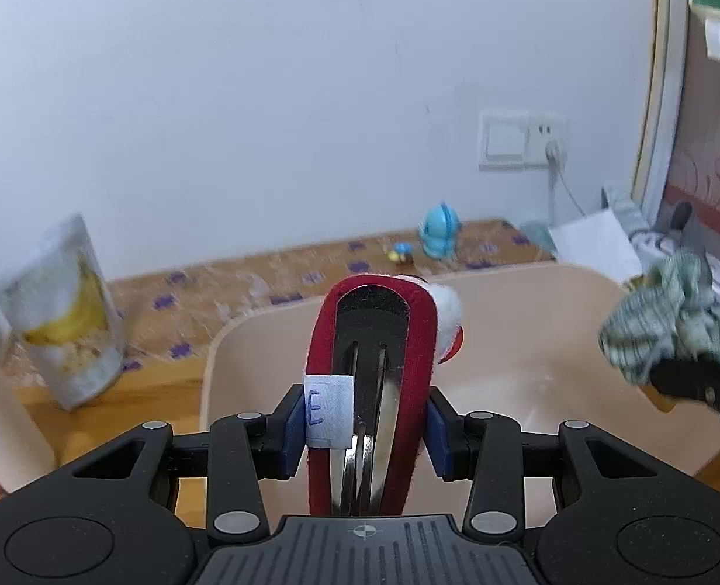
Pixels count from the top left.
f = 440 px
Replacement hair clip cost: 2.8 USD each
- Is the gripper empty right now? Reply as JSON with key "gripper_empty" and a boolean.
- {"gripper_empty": false}
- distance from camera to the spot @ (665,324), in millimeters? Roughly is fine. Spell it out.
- One hundred fifty-two millimetres
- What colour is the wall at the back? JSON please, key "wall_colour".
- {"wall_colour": "white"}
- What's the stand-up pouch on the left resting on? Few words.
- a wooden-looking tabletop with a patterned cover
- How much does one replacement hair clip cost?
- One replacement hair clip costs 2.8 USD.
